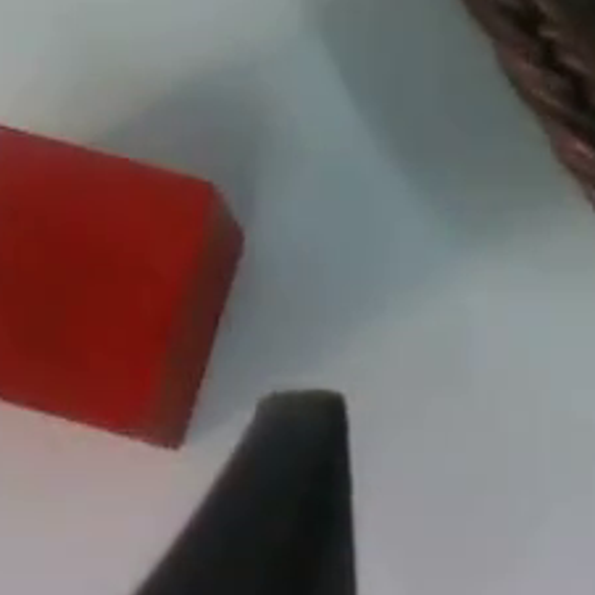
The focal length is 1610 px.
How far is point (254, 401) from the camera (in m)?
0.338
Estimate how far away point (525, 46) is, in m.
0.284
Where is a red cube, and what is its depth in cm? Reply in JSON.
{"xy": [69, 293], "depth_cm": 29.7}
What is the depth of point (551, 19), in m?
0.284
